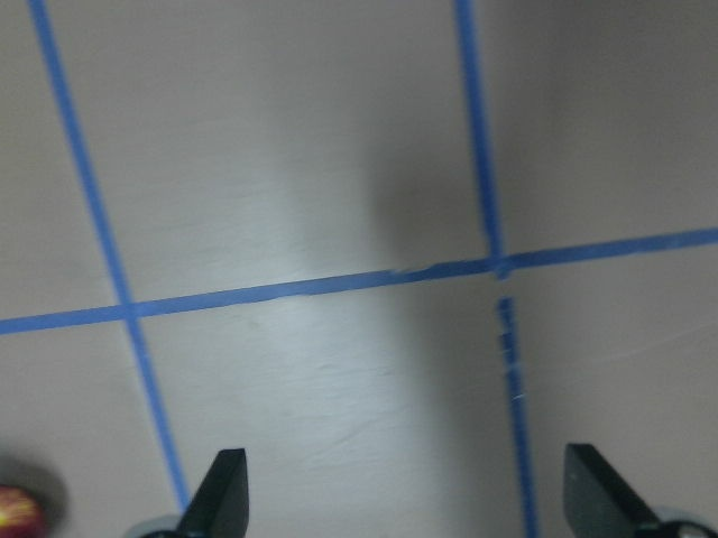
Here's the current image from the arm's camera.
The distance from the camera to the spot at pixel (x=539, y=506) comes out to 37.4 cm.
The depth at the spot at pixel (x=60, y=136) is 31.7 cm.
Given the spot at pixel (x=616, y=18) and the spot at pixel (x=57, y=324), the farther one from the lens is the spot at pixel (x=57, y=324).
